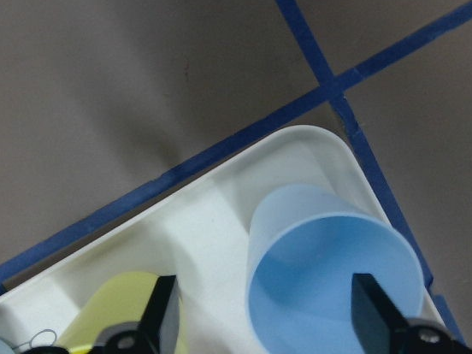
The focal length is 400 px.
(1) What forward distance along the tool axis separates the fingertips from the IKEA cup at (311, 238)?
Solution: About 8.5 cm, forward only.
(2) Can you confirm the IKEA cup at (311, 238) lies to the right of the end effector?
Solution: yes
